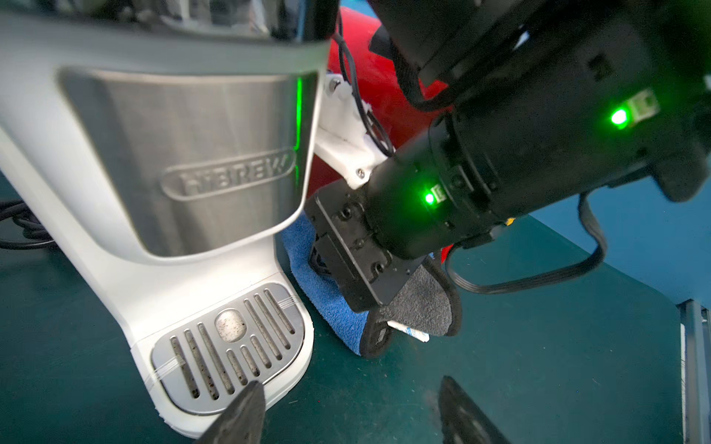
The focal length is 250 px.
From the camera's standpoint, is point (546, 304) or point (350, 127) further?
point (546, 304)

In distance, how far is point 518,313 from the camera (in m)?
0.27

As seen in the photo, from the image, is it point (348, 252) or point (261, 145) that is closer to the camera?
point (261, 145)

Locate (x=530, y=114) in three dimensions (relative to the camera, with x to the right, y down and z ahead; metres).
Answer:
(0.057, -0.034, 0.079)

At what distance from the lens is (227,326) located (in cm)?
18.1

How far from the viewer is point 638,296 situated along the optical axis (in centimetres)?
33.5

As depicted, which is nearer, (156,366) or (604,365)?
(156,366)

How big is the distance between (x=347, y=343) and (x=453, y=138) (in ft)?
0.55

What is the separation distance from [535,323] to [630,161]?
0.26m

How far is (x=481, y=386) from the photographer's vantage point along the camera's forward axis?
21.4 cm

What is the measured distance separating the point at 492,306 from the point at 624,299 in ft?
0.70

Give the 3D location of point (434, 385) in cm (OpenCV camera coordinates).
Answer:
(6.8, 12.4, 20.6)

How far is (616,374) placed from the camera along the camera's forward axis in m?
0.25

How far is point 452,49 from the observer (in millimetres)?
75

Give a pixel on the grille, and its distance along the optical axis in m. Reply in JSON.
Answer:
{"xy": [230, 346], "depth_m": 0.172}

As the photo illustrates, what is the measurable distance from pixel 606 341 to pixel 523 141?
0.33 metres

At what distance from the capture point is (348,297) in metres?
0.13

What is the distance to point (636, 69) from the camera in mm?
64
